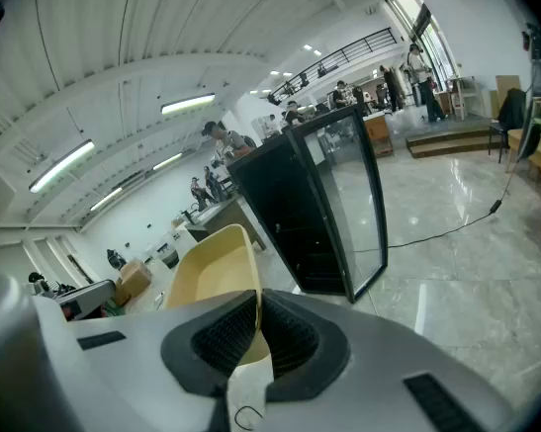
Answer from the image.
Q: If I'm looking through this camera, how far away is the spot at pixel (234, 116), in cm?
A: Roughly 368.1 centimetres
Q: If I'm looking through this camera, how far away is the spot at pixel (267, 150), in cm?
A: Roughly 56.2 centimetres
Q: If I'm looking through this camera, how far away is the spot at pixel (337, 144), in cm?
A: Roughly 54.3 centimetres
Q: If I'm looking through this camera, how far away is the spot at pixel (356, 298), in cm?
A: Roughly 83.9 centimetres
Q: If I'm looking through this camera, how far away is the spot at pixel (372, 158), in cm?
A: Roughly 60.9 centimetres
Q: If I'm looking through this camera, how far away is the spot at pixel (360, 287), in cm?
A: Roughly 87.0 centimetres
